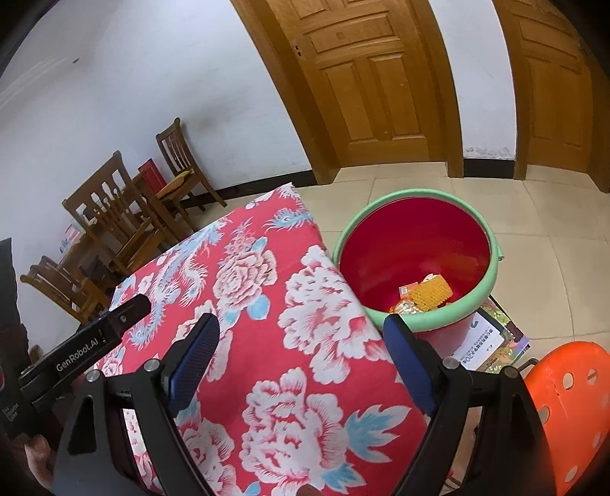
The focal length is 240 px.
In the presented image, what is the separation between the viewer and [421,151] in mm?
1307

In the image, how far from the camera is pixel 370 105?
122.4 centimetres

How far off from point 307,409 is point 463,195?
1.277 m

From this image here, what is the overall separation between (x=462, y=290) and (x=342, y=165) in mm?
1453

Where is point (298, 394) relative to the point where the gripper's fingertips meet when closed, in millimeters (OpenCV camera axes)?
(-5, 97, 64)

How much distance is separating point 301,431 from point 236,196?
6.829ft

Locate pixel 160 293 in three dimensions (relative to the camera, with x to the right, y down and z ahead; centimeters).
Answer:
(-28.8, 8.2, 41.0)

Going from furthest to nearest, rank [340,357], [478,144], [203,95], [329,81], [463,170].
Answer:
[203,95], [329,81], [463,170], [478,144], [340,357]

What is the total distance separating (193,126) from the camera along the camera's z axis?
1.576 m

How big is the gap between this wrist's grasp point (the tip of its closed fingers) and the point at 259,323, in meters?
0.159

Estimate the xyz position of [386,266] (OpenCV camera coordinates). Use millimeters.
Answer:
(169, 26, 450)

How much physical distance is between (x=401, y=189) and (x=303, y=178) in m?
0.714

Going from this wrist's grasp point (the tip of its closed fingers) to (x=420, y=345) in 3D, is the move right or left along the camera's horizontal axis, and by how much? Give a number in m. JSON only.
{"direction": "right", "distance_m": 0.048}

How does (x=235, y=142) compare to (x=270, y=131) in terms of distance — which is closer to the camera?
(x=270, y=131)

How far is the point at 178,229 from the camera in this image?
1504 millimetres

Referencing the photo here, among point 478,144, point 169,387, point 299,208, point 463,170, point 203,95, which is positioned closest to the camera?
point 169,387

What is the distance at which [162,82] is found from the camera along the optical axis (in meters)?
1.289

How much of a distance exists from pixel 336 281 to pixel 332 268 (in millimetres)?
23

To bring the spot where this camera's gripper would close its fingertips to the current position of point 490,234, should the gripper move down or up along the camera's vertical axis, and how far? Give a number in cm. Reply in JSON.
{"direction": "up", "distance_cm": 6.2}

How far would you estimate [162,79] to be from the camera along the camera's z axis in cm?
126.6

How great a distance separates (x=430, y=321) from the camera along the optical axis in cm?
20.6

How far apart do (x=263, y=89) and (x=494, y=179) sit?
151.3 cm

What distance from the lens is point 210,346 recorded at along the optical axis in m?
0.103

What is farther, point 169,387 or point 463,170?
point 463,170

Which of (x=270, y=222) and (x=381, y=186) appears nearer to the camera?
(x=270, y=222)

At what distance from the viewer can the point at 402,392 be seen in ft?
0.524

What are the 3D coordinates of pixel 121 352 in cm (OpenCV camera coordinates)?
(-35.6, 19.6, 32.9)
